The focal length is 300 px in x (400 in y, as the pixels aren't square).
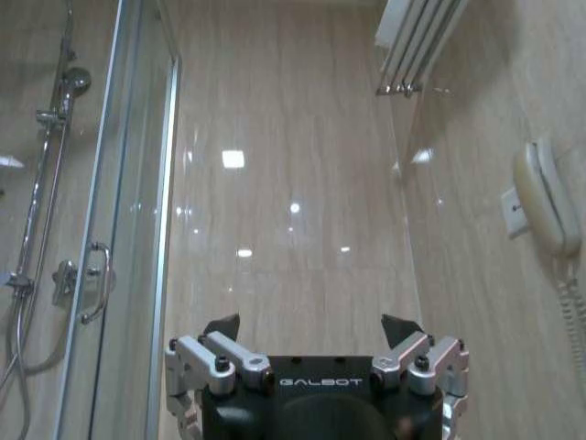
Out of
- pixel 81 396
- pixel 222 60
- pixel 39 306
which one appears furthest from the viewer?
pixel 222 60

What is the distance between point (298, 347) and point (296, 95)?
918 millimetres

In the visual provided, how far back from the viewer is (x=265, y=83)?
59.65 inches

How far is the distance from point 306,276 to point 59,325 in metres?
0.951

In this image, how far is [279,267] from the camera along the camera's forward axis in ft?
4.200

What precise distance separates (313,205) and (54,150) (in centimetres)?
114.0

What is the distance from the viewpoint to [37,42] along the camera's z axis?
140.6 centimetres

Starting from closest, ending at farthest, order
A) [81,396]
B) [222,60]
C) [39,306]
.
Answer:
[81,396]
[39,306]
[222,60]

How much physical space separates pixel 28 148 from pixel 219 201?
2.710 feet

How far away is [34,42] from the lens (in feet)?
4.612

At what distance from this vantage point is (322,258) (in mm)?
1317

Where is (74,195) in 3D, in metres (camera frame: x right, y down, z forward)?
(-0.936, -0.086, 1.254)

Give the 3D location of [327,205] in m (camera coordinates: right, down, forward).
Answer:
(0.145, -0.060, 1.390)

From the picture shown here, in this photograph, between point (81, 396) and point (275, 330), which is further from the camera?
point (275, 330)

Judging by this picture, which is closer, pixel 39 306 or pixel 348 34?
pixel 39 306

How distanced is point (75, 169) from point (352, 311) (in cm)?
127.7

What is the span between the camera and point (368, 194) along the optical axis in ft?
4.658

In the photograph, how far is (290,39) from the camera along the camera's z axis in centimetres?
161.0

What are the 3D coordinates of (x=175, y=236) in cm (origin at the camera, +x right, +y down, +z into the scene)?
(-51.0, 4.1, 125.9)

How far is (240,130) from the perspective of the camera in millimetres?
1436

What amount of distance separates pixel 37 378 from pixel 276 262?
0.902 metres

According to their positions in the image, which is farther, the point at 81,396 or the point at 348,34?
the point at 348,34

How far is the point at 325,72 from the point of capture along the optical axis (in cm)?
157.8
